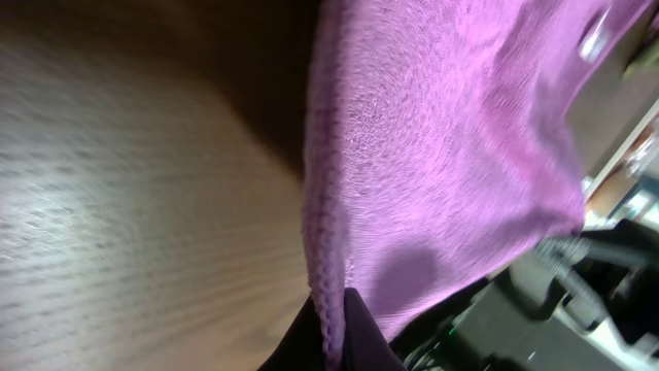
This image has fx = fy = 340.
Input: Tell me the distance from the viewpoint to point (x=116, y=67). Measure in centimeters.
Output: The depth is 8.3 cm.
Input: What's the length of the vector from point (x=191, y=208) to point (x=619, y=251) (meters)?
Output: About 0.291 m.
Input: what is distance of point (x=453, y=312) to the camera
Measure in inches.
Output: Close to 20.2 in.
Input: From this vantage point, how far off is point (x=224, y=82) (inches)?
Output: I'd say 4.1 in.
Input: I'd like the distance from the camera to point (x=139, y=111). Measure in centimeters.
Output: Looks like 9.2 cm.
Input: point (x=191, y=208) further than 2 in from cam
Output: yes
